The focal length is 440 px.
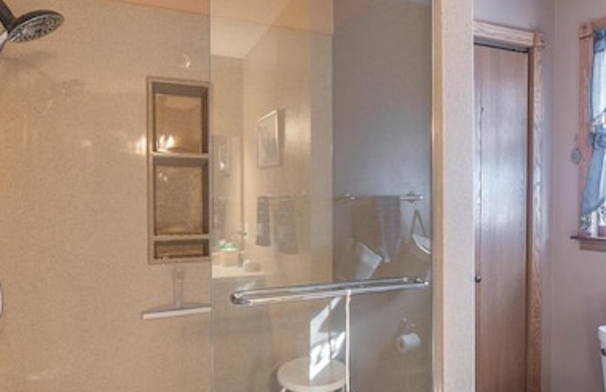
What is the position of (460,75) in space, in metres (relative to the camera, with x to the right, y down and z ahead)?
(0.52, -0.40, 1.48)

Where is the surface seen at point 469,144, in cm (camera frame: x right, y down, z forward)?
(56, -17, 149)

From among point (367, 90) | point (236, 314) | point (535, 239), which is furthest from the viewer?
point (535, 239)

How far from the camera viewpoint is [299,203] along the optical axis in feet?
5.00

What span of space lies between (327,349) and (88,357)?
1.04 m

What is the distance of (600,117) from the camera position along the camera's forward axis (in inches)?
80.6

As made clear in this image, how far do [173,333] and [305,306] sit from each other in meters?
0.78

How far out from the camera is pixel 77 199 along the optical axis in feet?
6.09

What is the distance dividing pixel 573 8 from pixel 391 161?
4.71ft

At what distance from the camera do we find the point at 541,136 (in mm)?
2251

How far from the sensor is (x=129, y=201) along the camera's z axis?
1944 millimetres

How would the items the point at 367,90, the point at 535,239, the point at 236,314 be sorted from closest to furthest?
the point at 236,314 → the point at 367,90 → the point at 535,239

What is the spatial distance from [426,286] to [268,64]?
93 cm

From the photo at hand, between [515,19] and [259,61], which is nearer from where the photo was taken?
[259,61]

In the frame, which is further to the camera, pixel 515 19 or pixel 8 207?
pixel 515 19

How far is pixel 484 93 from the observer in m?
2.18

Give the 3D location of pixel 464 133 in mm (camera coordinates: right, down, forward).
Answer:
(545, -209, 1486)

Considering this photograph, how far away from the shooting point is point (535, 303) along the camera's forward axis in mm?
2228

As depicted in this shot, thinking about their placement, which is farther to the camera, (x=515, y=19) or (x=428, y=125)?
(x=515, y=19)

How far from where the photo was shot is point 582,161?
2135 millimetres

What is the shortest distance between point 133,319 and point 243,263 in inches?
32.9

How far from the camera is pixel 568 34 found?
2.24m

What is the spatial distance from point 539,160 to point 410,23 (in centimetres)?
113
